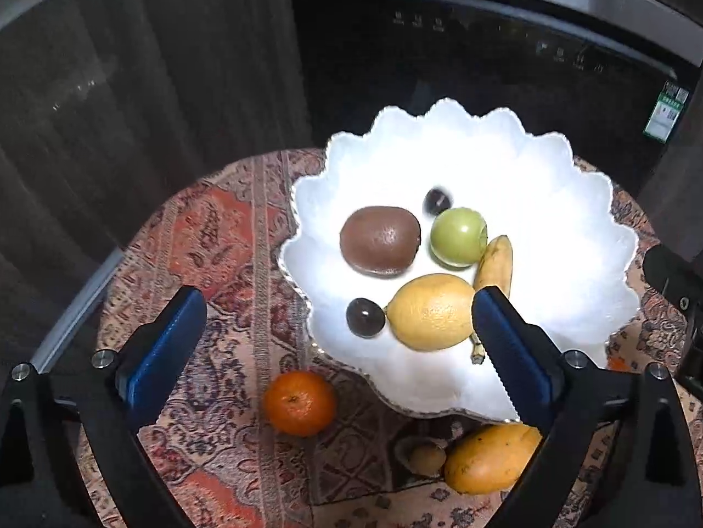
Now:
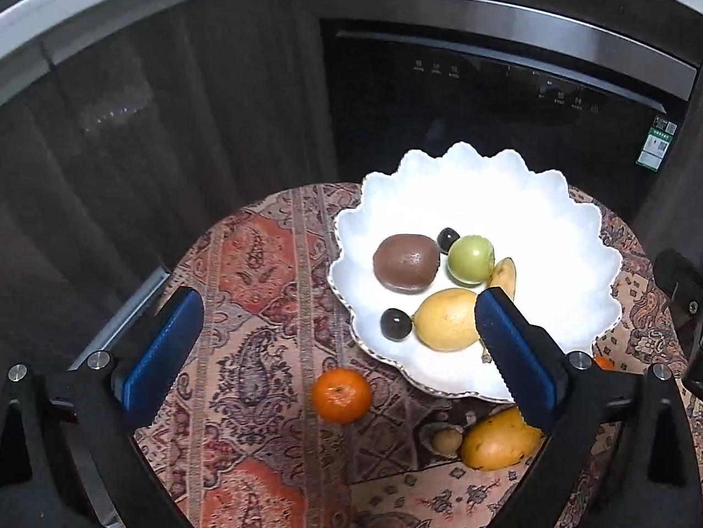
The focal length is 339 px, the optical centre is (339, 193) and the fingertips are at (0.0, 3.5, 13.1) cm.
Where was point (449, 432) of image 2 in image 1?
[430, 449]
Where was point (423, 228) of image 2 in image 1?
[401, 199]
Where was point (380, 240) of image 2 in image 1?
[349, 214]
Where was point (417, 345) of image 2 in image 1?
[391, 344]
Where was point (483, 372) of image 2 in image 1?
[473, 378]
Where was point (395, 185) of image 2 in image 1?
[368, 148]
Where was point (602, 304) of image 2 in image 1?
[613, 293]
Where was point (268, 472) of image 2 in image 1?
[220, 487]
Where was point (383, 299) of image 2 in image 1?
[350, 285]
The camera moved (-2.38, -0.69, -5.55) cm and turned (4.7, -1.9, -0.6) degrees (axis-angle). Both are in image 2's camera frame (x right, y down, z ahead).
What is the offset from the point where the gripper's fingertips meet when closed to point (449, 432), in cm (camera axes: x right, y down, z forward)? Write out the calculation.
Same point in image 1: (430, 449)
Lens distortion: noticeable, but triangulation still works here
Corrected for the turn = (430, 449) rotated by (-4.7, 1.9, 0.6) degrees = (446, 500)
Parallax in y = 500 - 432 = 68 px
Pixels from centre = 500 - 193 = 307 px
Depth = (focal length * move down - pixels from centre * move ahead) / parallax = (339 * (-0.69) - 307 * (-5.55)) / 68 = (-233.91 - (-1703.85)) / 68 = 1469.94 / 68 = 21.6 cm
Right of the camera: about 9.0 cm
Down from the camera: about 19.5 cm
Offset = (right, down, depth) - fingertips = (9.0, 19.5, 21.6) - (0.0, 3.5, 13.1) = (9.0, 16.0, 8.5) cm
Would the fingertips close on that exact spot? no
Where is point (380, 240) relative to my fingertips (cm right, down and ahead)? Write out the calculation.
Same point in image 1: (349, 214)
Lens distortion: small
Corrected for the turn = (349, 214) rotated by (-4.7, 1.9, 0.6) degrees = (360, 242)
Parallax in x = 360 - 380 = -20 px
Pixels from centre = 360 - 339 = 21 px
Depth = (focal length * move right - pixels from centre * move ahead) / parallax = (339 * (-2.38) - 21 * (-5.55)) / (-20) = (-806.82 - (-116.55)) / (-20) = -690.27 / (-20) = 34.5 cm
Right of the camera = (x - centre x) * depth / focal length = (380 - 339) * 34.5 / 339 = 4.2 cm
Down from the camera = (y - centre y) * depth / focal length = (240 - 193) * 34.5 / 339 = 4.8 cm
Offset = (right, down, depth) - fingertips = (4.2, 4.8, 34.5) - (0.0, 3.5, 13.1) = (4.2, 1.3, 21.4) cm
Would the fingertips close on that exact spot? no
